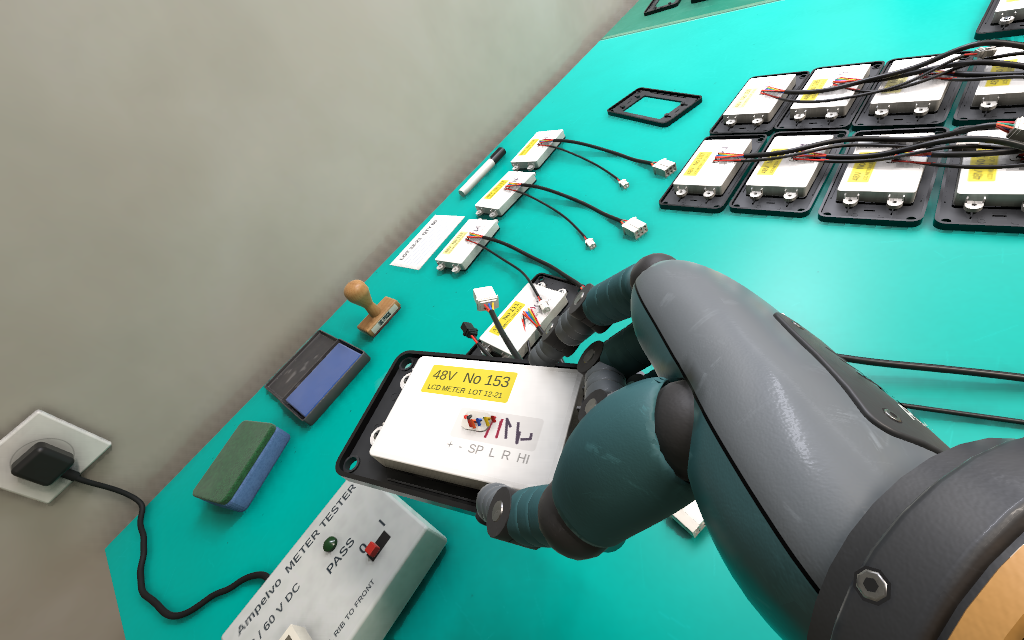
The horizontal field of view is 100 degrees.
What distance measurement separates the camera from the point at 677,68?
771mm

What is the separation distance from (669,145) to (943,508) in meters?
0.66

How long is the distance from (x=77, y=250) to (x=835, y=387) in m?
0.69

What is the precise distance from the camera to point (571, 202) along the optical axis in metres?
0.63

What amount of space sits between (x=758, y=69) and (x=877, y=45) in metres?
0.14

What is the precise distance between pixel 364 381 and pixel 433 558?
260 millimetres

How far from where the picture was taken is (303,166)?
640mm

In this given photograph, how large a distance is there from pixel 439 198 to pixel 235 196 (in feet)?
1.13

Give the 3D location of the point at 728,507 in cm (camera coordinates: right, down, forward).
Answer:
(3.7, 3.2, 7.4)

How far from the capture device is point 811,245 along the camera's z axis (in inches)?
16.36

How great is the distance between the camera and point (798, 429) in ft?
0.24

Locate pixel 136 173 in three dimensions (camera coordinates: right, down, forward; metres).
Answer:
(-0.438, -0.171, 0.508)

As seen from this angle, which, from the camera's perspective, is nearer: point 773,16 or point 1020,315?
point 1020,315

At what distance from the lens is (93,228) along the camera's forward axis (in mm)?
492

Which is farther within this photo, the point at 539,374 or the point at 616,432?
the point at 539,374

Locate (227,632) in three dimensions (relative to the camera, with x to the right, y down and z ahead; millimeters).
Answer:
(-228, 250, 349)

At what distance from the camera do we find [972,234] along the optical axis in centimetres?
36.0

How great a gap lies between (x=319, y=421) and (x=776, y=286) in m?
0.52

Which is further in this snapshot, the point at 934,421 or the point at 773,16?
the point at 773,16

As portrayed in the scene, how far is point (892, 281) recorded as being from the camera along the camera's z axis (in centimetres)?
36.1

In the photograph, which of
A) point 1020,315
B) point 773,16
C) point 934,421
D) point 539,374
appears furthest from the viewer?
point 773,16

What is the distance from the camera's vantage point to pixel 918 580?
0.05 metres

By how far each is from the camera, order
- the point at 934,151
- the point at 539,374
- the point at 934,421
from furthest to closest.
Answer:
the point at 934,151 > the point at 934,421 > the point at 539,374
